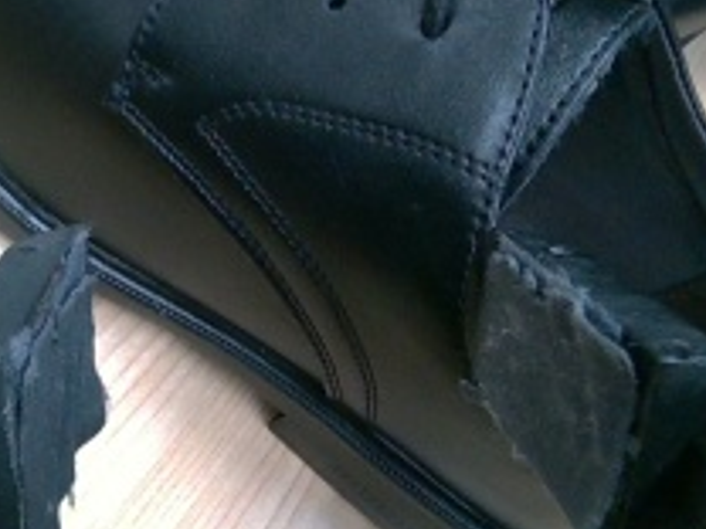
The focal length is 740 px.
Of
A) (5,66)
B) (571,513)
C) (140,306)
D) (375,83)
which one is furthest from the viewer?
(140,306)

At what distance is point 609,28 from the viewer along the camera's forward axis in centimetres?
11.9

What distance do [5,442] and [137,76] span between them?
82 millimetres

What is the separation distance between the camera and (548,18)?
0.399ft

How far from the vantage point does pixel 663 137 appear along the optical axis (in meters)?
0.163

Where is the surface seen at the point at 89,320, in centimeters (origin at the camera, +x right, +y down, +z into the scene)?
(-3.6, 0.8, 9.8)

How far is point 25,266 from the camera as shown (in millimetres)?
87

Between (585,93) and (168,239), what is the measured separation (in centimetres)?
8.3

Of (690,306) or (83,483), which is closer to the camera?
(83,483)

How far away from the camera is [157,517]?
0.166 meters

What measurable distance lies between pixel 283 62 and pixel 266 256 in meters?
0.035

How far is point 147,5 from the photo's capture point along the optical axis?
122 millimetres

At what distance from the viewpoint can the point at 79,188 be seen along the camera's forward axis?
15.5 centimetres

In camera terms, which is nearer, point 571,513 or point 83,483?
point 571,513

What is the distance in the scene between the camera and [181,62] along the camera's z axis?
0.131m

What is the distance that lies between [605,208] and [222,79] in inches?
3.68

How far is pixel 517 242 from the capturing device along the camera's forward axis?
0.100 meters

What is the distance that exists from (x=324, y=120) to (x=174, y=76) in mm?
30

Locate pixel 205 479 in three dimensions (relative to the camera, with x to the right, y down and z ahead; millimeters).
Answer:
(-36, 52, 175)

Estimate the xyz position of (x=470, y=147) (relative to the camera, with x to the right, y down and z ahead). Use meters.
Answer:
(0.016, -0.017, 0.111)

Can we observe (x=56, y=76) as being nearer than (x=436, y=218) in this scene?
No

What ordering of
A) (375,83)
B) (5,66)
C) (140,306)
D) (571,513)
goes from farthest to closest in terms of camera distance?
(140,306) → (5,66) → (375,83) → (571,513)

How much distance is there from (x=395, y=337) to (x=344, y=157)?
0.102 feet
